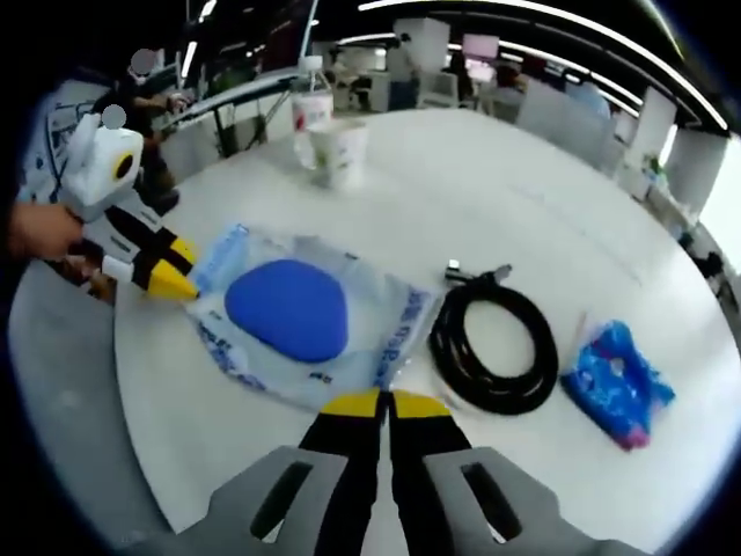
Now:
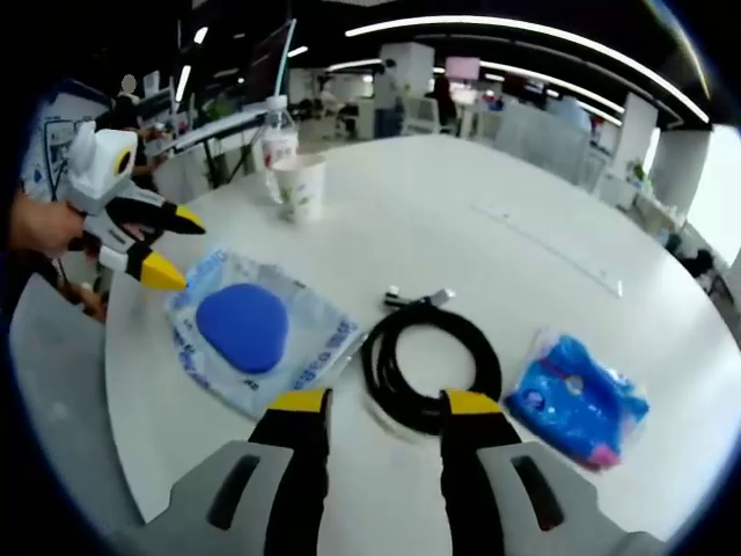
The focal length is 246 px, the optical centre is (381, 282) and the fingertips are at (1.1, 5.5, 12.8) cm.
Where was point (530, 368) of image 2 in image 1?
[584, 349]
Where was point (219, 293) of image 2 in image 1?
[250, 274]
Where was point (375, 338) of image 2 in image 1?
[444, 314]
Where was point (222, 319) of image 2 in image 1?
[262, 304]
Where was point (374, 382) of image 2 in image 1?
[443, 362]
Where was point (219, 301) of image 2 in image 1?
[252, 283]
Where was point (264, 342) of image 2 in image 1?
[322, 325]
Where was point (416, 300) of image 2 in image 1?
[479, 275]
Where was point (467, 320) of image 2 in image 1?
[526, 298]
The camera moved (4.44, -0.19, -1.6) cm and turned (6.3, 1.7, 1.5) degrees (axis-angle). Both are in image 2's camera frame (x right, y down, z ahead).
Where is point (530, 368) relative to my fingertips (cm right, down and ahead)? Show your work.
Same point in image 1: (584, 349)
Lens distortion: too large to triangulate
Depth ≈ 15.5 cm
Right of the camera ≈ 11.4 cm
Down from the camera ≈ 6.7 cm
From the fingertips = (right, down, depth) − fingertips = (11.4, 6.7, 15.5) − (1.1, 5.5, 12.8) = (10.3, 1.2, 2.7) cm
Between the fingers? no
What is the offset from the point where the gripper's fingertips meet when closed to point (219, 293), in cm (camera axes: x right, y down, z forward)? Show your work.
Same point in image 1: (250, 274)
Lens distortion: too large to triangulate
Depth ≈ 20.8 cm
Right of the camera ≈ -16.3 cm
Down from the camera ≈ 1.2 cm
From the fingertips = (right, down, depth) − fingertips = (-16.3, 1.2, 20.8) − (1.1, 5.5, 12.8) = (-17.4, -4.3, 8.0) cm
Between the fingers? no
